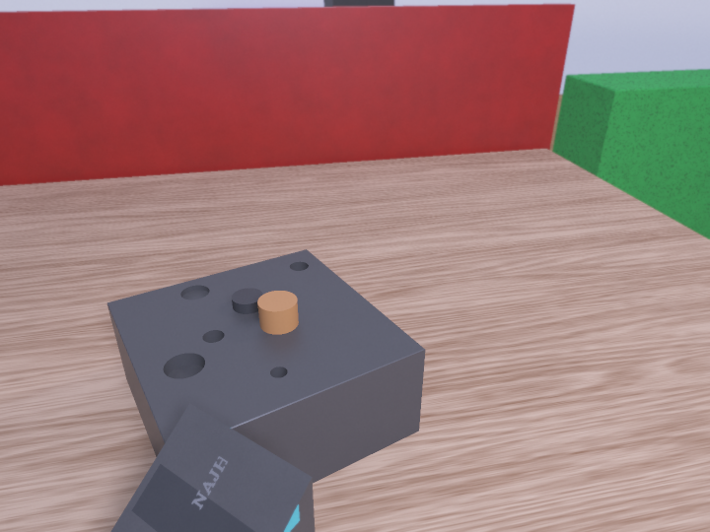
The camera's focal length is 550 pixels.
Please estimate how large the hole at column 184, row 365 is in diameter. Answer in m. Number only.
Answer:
0.023
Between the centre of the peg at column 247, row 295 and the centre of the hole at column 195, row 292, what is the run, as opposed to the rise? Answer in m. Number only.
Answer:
0.043
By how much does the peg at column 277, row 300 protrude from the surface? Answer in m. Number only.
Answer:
0.017
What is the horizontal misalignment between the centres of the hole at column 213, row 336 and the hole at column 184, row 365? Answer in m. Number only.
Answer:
0.030
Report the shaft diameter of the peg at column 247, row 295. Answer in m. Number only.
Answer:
0.020
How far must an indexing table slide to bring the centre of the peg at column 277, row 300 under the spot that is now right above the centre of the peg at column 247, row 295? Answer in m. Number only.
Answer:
0.031
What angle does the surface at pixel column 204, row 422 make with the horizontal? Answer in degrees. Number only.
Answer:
36
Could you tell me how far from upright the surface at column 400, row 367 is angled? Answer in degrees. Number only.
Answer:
0
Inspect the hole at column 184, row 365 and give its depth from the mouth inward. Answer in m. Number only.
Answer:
0.009
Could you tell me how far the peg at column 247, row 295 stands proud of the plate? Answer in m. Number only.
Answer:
0.008
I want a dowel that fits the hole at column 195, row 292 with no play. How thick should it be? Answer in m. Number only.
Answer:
0.019
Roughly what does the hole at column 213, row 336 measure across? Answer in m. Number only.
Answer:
0.013
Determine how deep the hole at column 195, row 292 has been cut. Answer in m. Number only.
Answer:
0.004
